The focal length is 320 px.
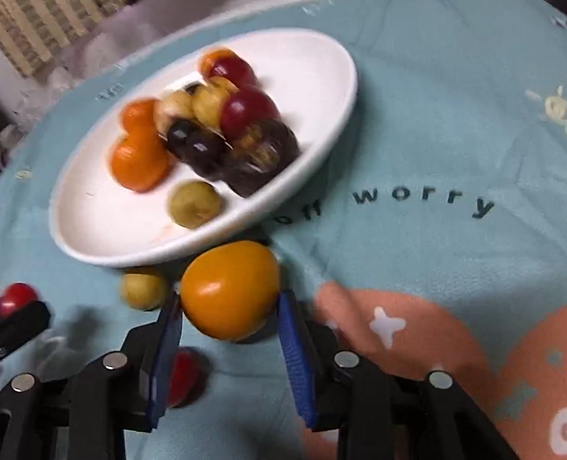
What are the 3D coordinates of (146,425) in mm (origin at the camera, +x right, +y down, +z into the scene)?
(-30, 46, 59)

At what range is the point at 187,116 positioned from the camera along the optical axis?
0.721ft

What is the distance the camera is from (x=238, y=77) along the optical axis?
0.228 meters

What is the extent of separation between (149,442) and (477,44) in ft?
1.100

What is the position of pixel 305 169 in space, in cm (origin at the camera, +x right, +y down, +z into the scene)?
(1.1, -2.7, 14.4)

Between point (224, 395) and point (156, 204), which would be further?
point (156, 204)

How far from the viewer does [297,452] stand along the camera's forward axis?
102mm

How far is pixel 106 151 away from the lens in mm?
272

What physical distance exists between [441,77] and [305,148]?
114mm

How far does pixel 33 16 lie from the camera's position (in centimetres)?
67.5

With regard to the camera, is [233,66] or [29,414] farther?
[233,66]

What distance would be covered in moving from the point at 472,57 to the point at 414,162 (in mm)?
117

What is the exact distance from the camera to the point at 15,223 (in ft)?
0.956

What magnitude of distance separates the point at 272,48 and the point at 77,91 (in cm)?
51.1

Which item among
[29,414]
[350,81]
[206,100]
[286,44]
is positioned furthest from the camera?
[286,44]

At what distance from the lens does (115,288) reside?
18.2 cm

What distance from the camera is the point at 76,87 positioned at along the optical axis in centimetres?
55.6

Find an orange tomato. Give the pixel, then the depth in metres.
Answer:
(232,297), 0.109 metres
